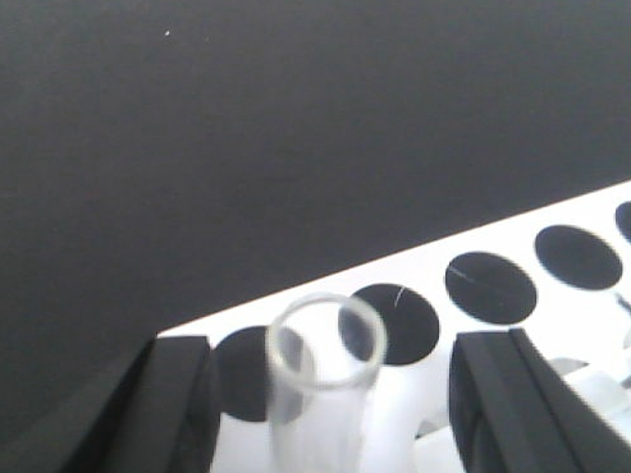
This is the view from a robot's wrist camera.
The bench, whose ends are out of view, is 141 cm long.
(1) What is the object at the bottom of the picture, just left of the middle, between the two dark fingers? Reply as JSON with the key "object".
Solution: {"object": "clear tube with an open round top"}
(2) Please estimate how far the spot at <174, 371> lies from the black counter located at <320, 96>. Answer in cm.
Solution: About 29.4cm.
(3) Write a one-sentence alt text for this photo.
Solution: A close view from a gripper above a white rack with a row of round black holes, set against a dark surface.
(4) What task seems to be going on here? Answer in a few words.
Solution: Moving a tube at a rack
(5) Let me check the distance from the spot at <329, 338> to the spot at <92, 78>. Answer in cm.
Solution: About 32.1cm.
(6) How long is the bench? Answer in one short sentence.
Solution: The bench is 141 cm long.
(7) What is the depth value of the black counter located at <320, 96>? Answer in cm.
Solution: About 37.6cm.
